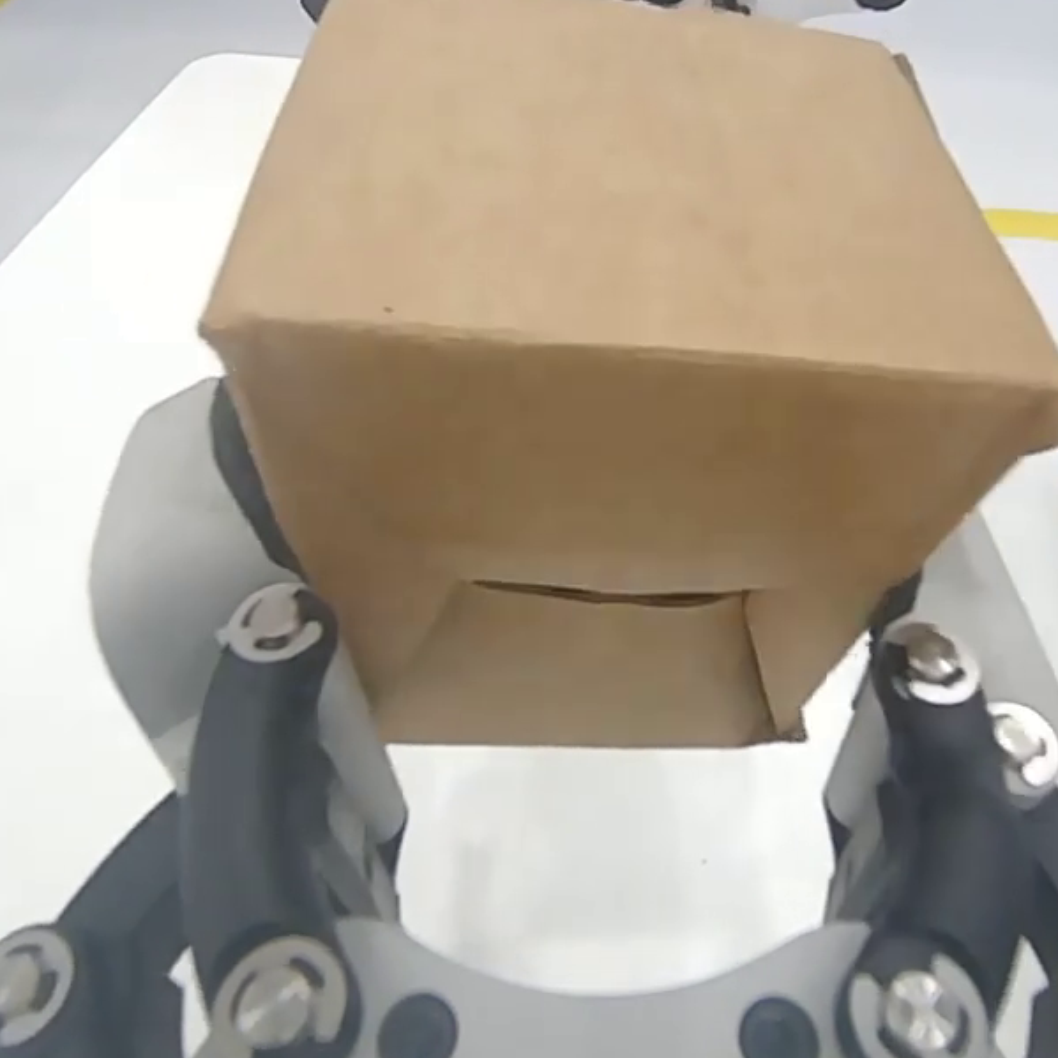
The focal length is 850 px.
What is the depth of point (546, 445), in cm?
7.9
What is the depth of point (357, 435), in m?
0.077
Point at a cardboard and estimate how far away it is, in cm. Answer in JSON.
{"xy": [622, 340], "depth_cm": 7.1}
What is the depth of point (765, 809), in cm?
29.8
